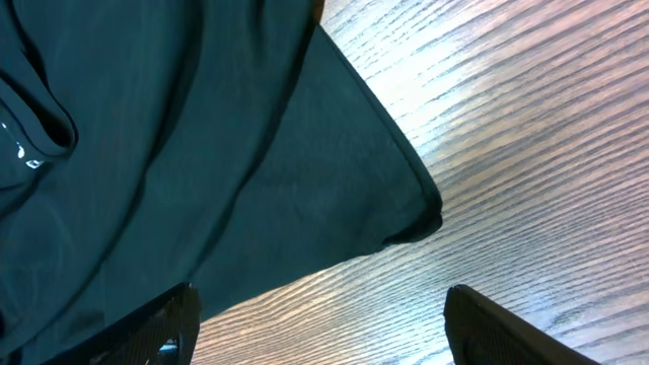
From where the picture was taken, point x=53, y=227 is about 28.1 centimeters away.
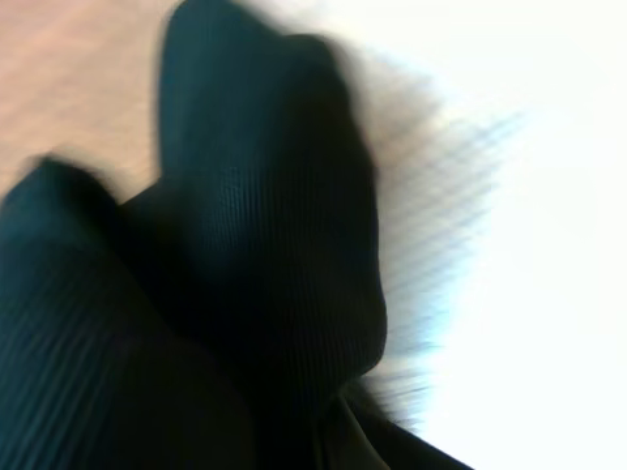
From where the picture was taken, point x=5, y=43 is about 21.2 centimeters away.
